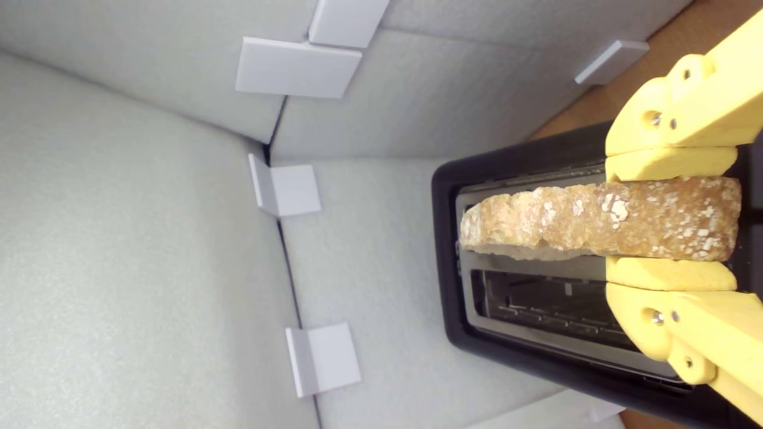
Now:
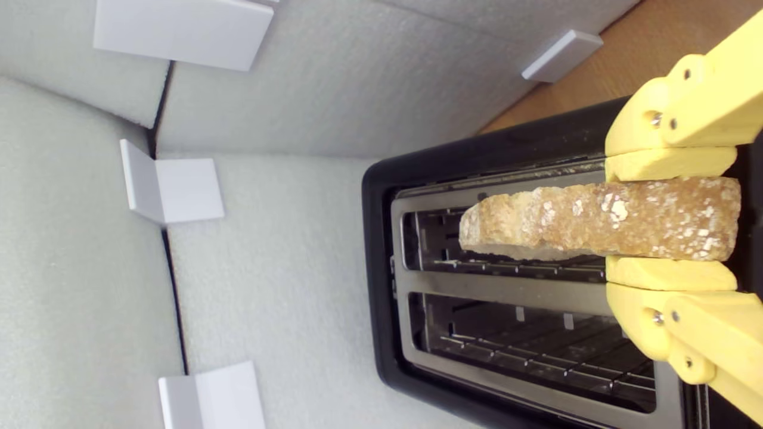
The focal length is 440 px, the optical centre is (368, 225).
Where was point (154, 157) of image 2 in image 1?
[269, 166]
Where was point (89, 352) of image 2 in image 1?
[242, 306]
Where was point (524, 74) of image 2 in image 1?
[577, 79]
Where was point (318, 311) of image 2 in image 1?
[396, 287]
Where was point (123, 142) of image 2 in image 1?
[250, 155]
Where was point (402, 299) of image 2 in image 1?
[465, 275]
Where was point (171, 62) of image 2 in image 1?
[286, 96]
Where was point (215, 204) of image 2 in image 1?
[314, 200]
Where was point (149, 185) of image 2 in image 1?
[268, 188]
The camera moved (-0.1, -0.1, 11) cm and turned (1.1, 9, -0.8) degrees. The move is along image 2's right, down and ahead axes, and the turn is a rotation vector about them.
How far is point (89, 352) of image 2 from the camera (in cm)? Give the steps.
In image 1: (242, 306)
Lens distortion: small
Corrected for the turn = (242, 306) rotated by (-1.1, -9, 0.8) degrees = (161, 318)
Shift in x = 161 - 89 = 72 px
Pixels from centre = 161 - 368 = -207 px
Depth = (focal length × move right - pixels from centre × move ahead) / shift = (440 × (-0.1) - (-207) × 11) / 72 = (-44 - (-2277)) / 72 = 2233 / 72 = 31.0 cm
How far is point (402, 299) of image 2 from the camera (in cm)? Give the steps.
In image 1: (465, 275)
Lens distortion: small
Corrected for the turn = (465, 275) rotated by (-1.1, -9, 0.8) degrees = (394, 283)
Shift in y = 283 - 299 = -16 px
Pixels from centre = 283 - 225 = 58 px
Depth = (focal length × move down - pixels from centre × move ahead) / shift = (440 × (-0.1) - 58 × 11) / (-16) = (-44 - 638) / (-16) = -682 / (-16) = 42.6 cm
